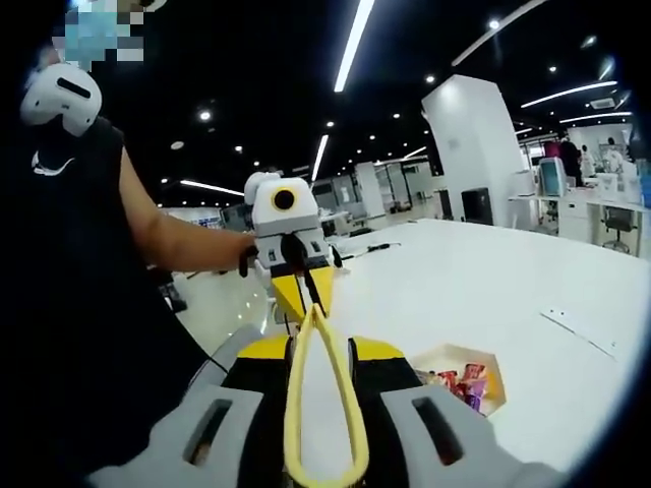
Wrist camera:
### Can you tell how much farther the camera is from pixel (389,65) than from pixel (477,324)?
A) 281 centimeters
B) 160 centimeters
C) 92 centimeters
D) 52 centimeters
B

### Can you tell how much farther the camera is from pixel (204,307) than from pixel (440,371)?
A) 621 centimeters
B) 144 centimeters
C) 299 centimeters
C

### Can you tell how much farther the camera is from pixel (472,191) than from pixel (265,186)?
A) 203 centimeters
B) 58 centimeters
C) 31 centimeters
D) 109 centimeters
A

